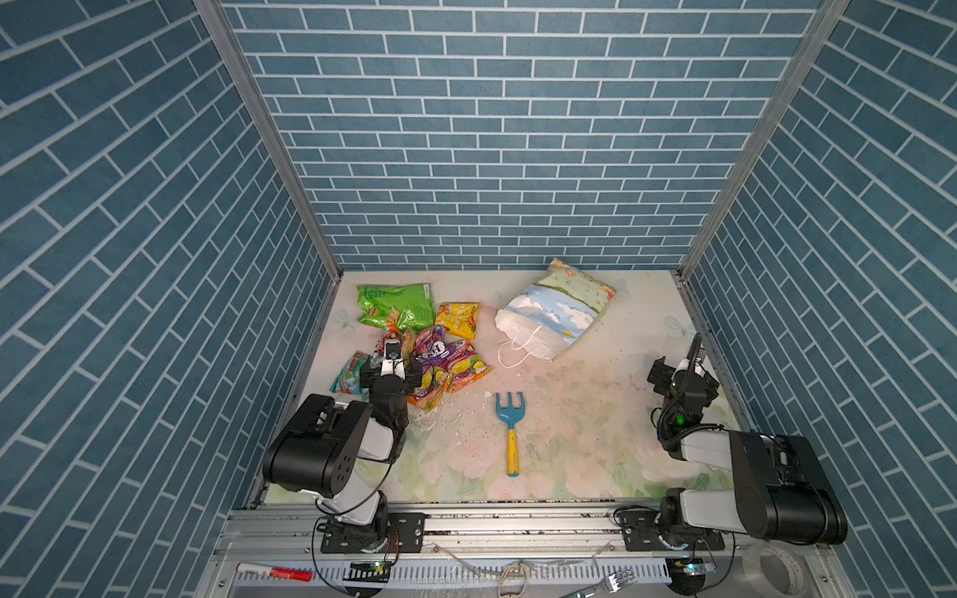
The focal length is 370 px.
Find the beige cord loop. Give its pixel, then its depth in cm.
(517, 595), 66.8 cm
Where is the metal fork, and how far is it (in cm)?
(618, 581), 68.9 cm
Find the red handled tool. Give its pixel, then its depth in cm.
(283, 574), 70.1 cm
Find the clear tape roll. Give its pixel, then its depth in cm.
(797, 585), 68.2 cm
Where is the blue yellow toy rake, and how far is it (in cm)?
(511, 415), 89.6 cm
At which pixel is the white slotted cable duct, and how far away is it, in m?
(450, 571), 0.714 m
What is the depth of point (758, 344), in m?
0.93
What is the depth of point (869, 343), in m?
0.65
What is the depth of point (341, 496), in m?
0.54
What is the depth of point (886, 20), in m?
0.63
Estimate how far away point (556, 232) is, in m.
1.17
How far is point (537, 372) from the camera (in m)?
1.00
